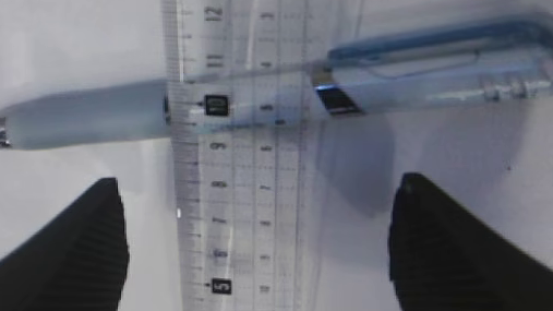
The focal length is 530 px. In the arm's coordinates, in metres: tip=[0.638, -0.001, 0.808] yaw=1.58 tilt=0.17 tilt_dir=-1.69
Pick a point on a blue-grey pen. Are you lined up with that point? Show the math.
Blue-grey pen: at (520, 56)
Spot straight below the gripper: (257, 178)
Error right in the picture ≈ 0.052 m
Error up in the picture ≈ 0.034 m
Picture right, in the arm's axes = (cos(yaw), sin(yaw)) = (cos(1.58), sin(1.58)) = (-0.009, 1.000)
Picture up, in the arm's axes = (-sin(yaw), cos(yaw)) = (-1.000, -0.009)
Move = error right × picture right + error up × picture up = 0.052 × (-0.009, 1.000) + 0.034 × (-1.000, -0.009) = (-0.034, 0.052) m
Target = tip + move = (0.638, -0.001) + (-0.034, 0.052) = (0.604, 0.051) m
Length of the move = √((-0.034)² + 0.052²) = 0.062 m
Lined up (within 0.02 m)? 0.062 ≥ 0.02, so no
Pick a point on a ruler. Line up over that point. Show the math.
Ruler: at (249, 1)
Spot straight below the gripper: (257, 178)
Error right in the picture ≈ -0.002 m
Error up in the picture ≈ 0.042 m
Picture right, in the arm's axes = (cos(yaw), sin(yaw)) = (cos(1.58), sin(1.58)) = (-0.009, 1.000)
Picture up, in the arm's axes = (-sin(yaw), cos(yaw)) = (-1.000, -0.009)
Move = error right × picture right + error up × picture up = -0.002 × (-0.009, 1.000) + 0.042 × (-1.000, -0.009) = (-0.042, -0.002) m
Target = tip + move = (0.638, -0.001) + (-0.042, -0.002) = (0.596, -0.003) m
Length of the move = √((-0.042)² + (-0.002)²) = 0.042 m
Lined up to begin with (within 0.02 m)? 0.042 ≥ 0.02, so no
